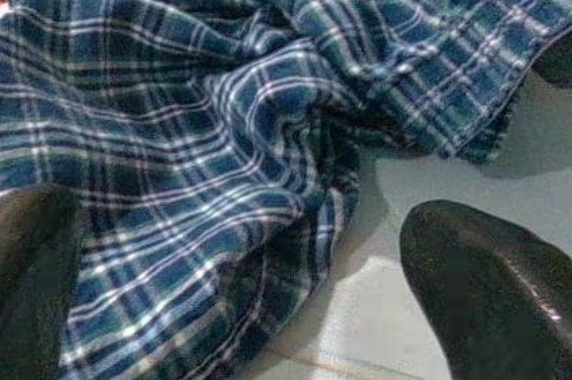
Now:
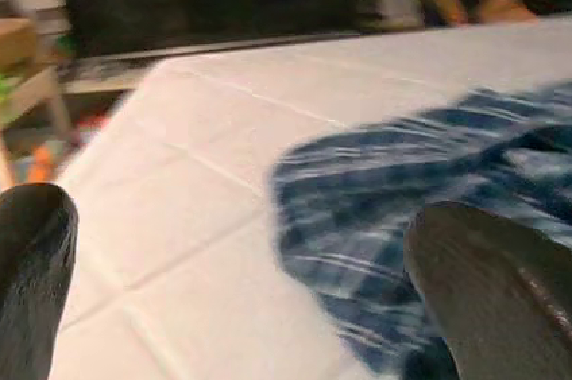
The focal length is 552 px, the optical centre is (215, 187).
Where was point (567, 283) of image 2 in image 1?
on the gripper
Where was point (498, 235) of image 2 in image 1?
on the gripper
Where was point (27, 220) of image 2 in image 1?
on the gripper
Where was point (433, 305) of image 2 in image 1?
on the gripper
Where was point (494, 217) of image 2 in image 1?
on the gripper
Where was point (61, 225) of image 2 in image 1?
on the gripper
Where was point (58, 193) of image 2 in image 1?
on the gripper
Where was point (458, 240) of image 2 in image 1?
on the gripper
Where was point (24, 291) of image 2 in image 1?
on the gripper
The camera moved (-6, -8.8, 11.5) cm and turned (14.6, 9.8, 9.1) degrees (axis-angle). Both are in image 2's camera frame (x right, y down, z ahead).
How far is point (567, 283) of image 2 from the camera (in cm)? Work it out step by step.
Match in image 1: it moves with the camera, so can't triangulate
Depth by eye ~ 6.8 cm
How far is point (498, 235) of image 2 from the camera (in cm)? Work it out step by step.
Match in image 1: it moves with the camera, so can't triangulate
Depth by eye ~ 8.0 cm
